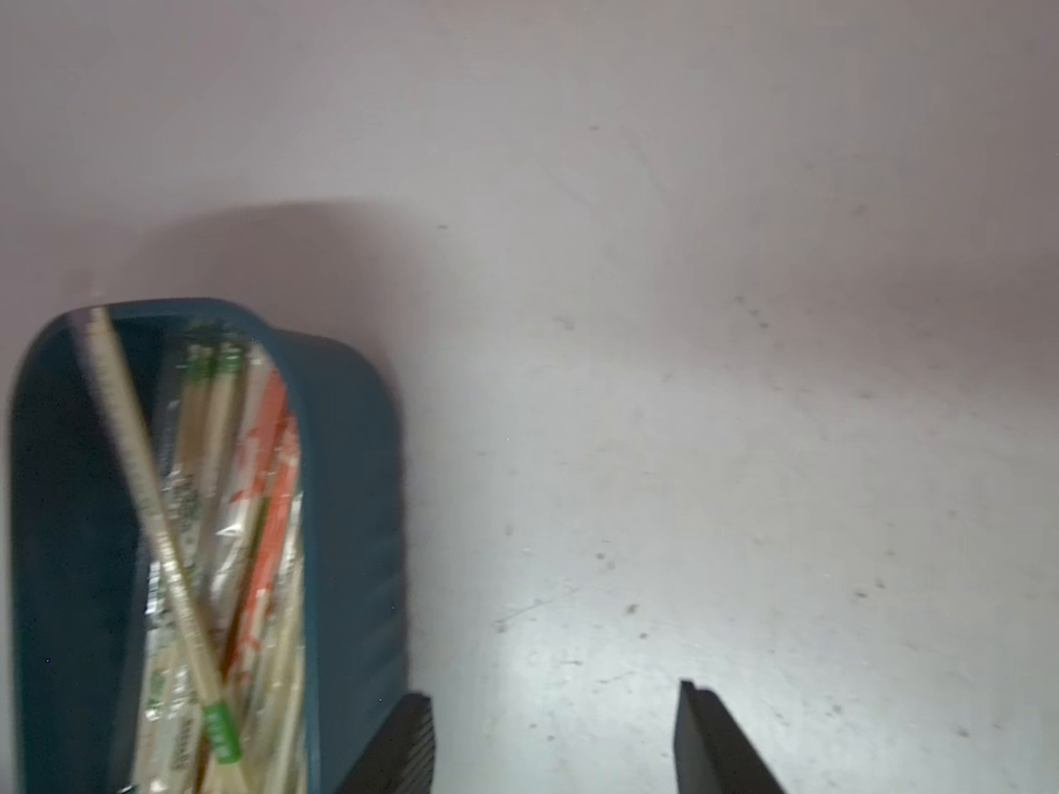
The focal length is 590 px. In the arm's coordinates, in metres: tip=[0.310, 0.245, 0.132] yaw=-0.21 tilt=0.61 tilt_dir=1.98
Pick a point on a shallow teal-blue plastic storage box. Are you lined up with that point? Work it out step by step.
Shallow teal-blue plastic storage box: pixel (74, 521)
Where the gripper would land, going straight down: (701, 552)
Gap right in the image ≈ -0.273 m
Gap up in the image ≈ -0.004 m
Image right, in the arm's axes = (cos(yaw), sin(yaw)) = (cos(-0.21), sin(-0.21)) = (0.978, -0.208)
Image up, in the arm's axes = (-sin(yaw), cos(yaw)) = (0.208, 0.978)
Move = gap right × image right + gap up × image up = -0.273 × (0.978, -0.208) + (-0.004) × (0.208, 0.978) = (-0.268, 0.053) m
Target = tip + move = (0.310, 0.245) + (-0.268, 0.053) = (0.042, 0.298) m
Length of the move = √((-0.268)² + 0.053²) = 0.273 m
Lined up (within 0.02 m)? 0.273 ≥ 0.02, so no
